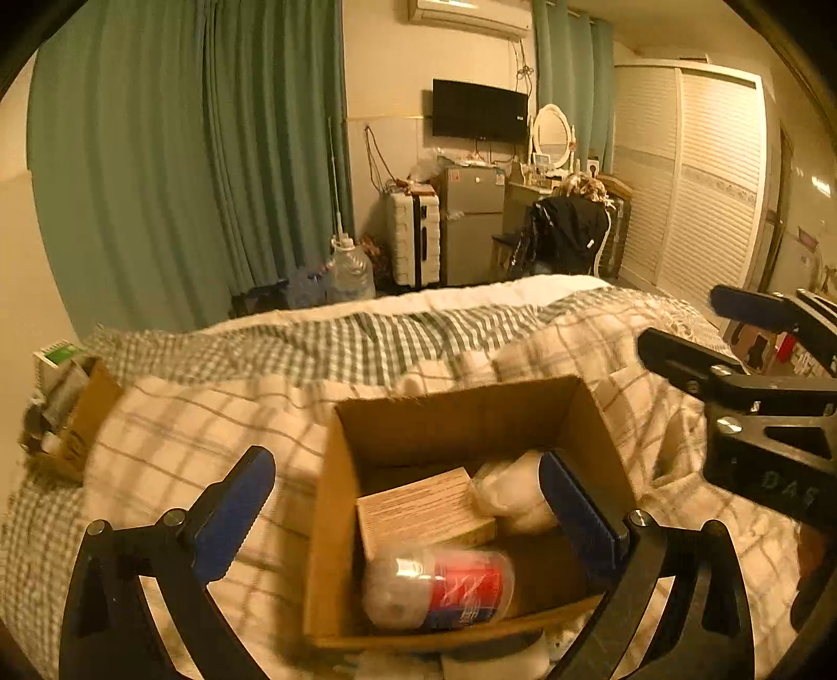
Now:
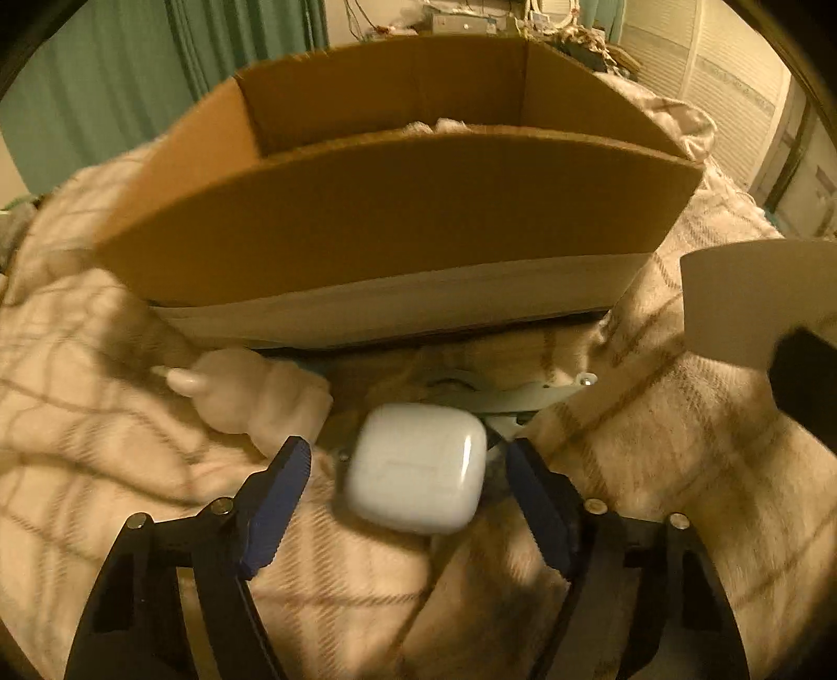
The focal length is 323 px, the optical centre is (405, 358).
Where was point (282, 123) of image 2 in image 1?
[373, 446]
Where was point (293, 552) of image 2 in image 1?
out of view
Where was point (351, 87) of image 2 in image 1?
[434, 426]
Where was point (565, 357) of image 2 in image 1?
[569, 625]
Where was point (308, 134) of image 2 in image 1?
[394, 454]
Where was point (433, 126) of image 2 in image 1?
[492, 445]
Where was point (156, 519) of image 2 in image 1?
out of view
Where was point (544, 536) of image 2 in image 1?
on the gripper
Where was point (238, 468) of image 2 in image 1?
out of view
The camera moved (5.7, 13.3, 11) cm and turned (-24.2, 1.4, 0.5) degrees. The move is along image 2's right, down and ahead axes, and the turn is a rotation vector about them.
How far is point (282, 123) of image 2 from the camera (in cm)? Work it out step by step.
Match in image 1: (373, 446)
Lens distortion: too large to triangulate
Estimated depth: about 18.2 cm
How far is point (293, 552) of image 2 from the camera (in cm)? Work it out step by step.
Match in image 1: out of view, so can't triangulate
Estimated depth: about 9.4 cm
